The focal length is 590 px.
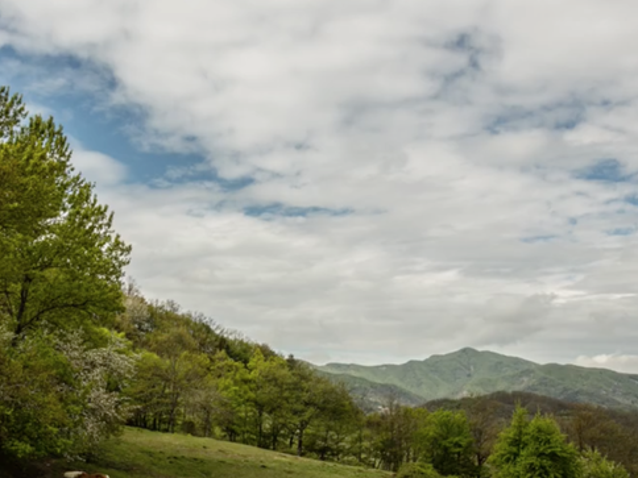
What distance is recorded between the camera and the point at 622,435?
7720cm

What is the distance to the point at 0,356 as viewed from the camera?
1935 centimetres

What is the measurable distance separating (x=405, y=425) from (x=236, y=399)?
24285mm

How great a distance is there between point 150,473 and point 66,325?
12660 millimetres

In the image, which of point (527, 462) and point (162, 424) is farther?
point (162, 424)

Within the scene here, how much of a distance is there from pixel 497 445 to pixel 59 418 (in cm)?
3916

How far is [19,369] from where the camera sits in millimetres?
19058

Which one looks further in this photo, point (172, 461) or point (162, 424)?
point (162, 424)

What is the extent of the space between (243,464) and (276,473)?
104 inches

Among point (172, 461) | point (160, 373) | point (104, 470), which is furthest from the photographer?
point (160, 373)

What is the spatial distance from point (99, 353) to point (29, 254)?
6.38 metres

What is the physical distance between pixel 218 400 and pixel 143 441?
2082 centimetres

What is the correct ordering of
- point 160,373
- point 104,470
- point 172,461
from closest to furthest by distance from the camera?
point 104,470 → point 172,461 → point 160,373

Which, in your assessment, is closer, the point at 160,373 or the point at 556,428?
the point at 556,428

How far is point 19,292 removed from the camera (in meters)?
24.1

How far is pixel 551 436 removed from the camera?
47053 millimetres

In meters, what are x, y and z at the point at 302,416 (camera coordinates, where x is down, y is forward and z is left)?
(20.56, 66.70, 1.98)

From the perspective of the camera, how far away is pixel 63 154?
26511 millimetres

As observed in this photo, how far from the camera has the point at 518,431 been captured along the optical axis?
4837 cm

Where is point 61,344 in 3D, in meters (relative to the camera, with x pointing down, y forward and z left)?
(4.66, 24.67, 11.36)

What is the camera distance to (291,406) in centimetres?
6646

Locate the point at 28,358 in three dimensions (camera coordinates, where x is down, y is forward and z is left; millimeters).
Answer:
(4625, 21381, 11190)

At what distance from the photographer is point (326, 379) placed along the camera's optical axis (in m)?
72.5
